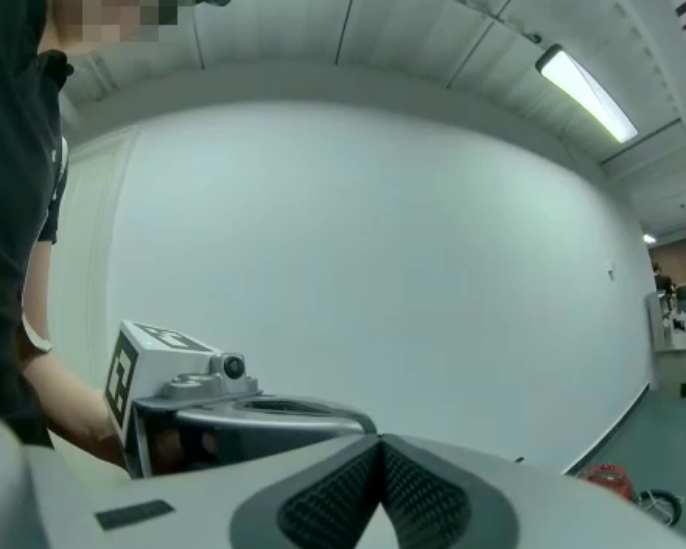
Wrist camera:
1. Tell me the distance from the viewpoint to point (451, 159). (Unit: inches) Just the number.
42.8
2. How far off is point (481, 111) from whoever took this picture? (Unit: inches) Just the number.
51.2
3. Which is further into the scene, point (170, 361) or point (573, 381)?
point (573, 381)
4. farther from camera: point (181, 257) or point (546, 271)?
point (546, 271)
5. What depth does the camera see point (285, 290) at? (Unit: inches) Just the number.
30.8
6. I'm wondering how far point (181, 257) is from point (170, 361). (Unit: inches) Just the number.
31.1
